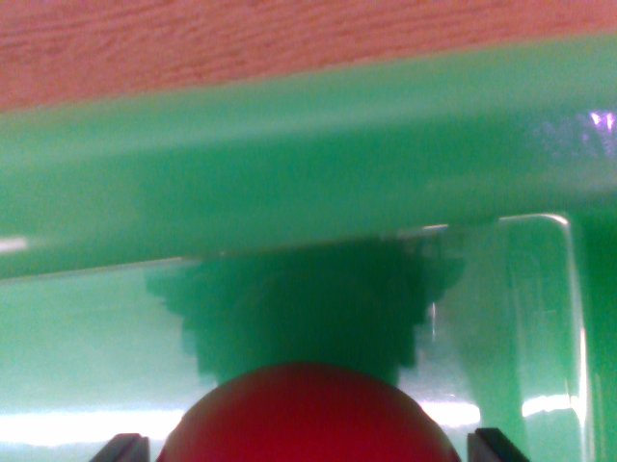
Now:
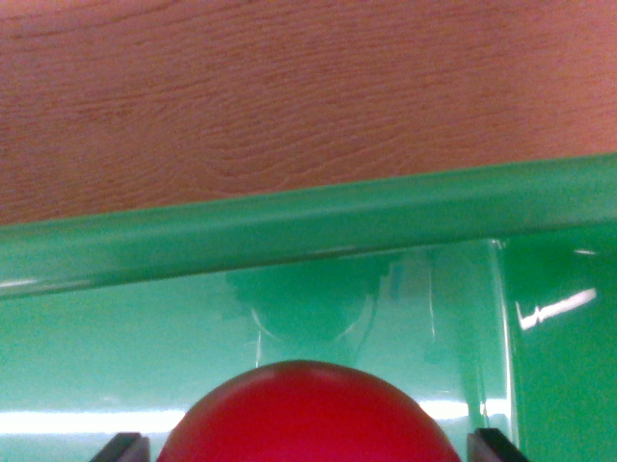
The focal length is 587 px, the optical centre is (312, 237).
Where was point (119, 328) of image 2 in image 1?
[54, 348]
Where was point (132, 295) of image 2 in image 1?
[72, 302]
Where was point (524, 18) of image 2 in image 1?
out of view
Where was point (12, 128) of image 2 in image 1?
out of view
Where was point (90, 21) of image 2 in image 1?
out of view
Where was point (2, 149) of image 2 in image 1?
out of view
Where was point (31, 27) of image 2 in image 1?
out of view
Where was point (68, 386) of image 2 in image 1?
out of view
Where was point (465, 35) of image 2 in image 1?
out of view
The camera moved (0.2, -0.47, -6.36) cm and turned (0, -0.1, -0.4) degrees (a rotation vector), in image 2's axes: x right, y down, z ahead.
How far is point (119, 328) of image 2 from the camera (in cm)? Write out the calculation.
Match in image 1: (54, 348)
Lens distortion: small
Without the rotation = (54, 348) rotated by (0, 0.1, 0.4) degrees = (54, 346)
Disparity in x = 54 − 119 = -65 px
Pixels from centre = 54 − 312 = -258 px
Depth = (focal length × move right − pixels from centre × move ahead) / disparity = (587 × 0.2 − (-258) × (-6.36)) / (-65) = (117.4 − 1640.88) / (-65) = -1523.48 / (-65) = 23.4 cm
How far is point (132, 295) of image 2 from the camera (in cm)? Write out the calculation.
Match in image 1: (72, 302)
Lens distortion: small
Without the rotation = (72, 302) rotated by (0, 0.1, 0.4) degrees = (73, 300)
Disparity in x = 73 − 132 = -59 px
Pixels from centre = 73 − 312 = -239 px
Depth = (focal length × move right − pixels from centre × move ahead) / disparity = (587 × 0.2 − (-239) × (-6.36)) / (-59) = (117.4 − 1520.04) / (-59) = -1402.64 / (-59) = 23.8 cm
